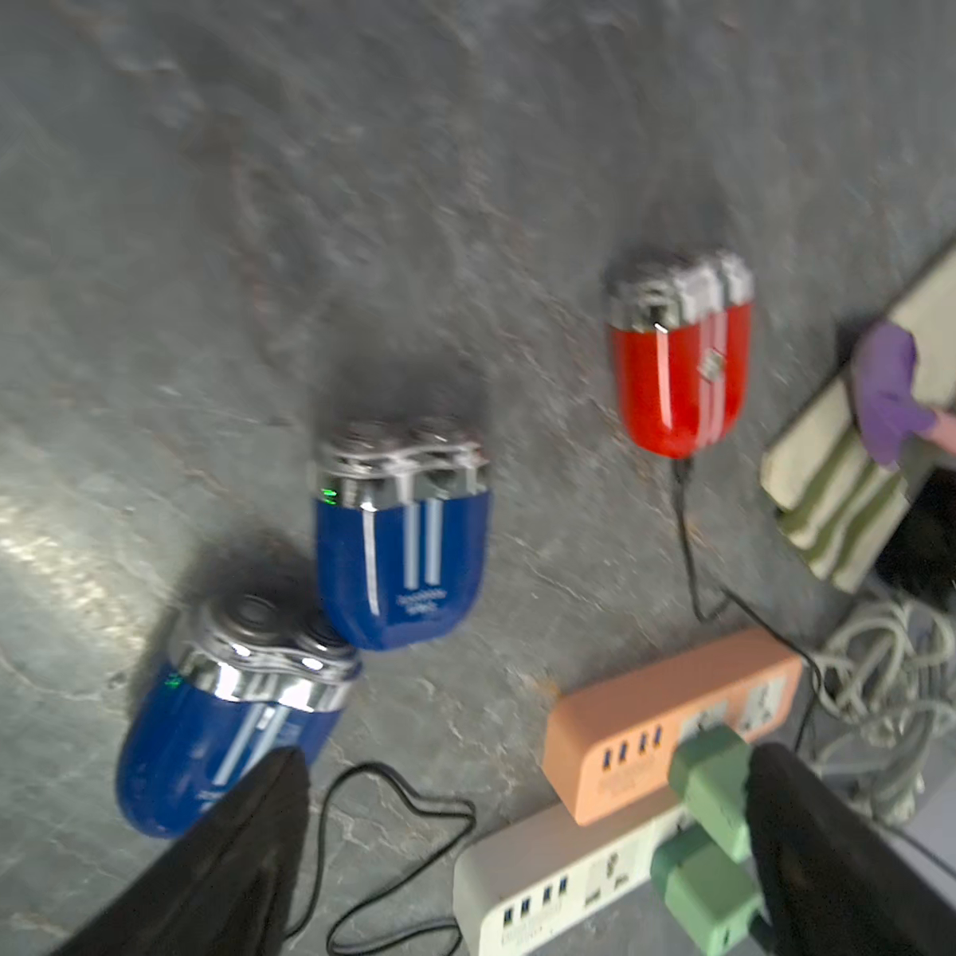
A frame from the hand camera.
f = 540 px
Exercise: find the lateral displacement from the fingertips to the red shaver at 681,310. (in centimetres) Roughly 5.7 centimetres right for the red shaver at 681,310.
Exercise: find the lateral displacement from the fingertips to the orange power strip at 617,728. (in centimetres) Roughly 4.8 centimetres right for the orange power strip at 617,728.
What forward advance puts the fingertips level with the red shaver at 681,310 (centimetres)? 12.5 centimetres.
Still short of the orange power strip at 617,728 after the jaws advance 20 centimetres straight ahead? no
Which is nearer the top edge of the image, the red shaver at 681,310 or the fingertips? The red shaver at 681,310 is nearer the top of the image than the fingertips.
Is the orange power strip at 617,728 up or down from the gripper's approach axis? In the end effector's frame, the vertical direction toward the orange power strip at 617,728 is down.
